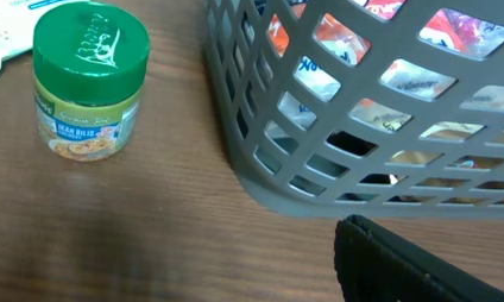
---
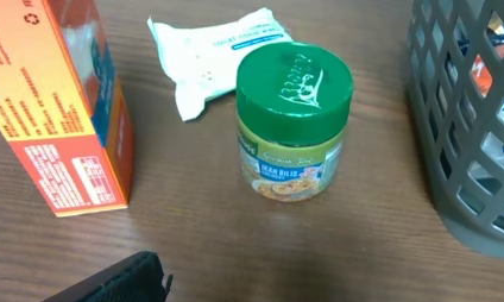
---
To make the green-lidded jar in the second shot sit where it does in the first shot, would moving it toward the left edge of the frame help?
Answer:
yes
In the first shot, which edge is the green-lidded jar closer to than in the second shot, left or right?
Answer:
left
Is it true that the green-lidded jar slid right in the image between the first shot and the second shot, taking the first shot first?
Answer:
yes
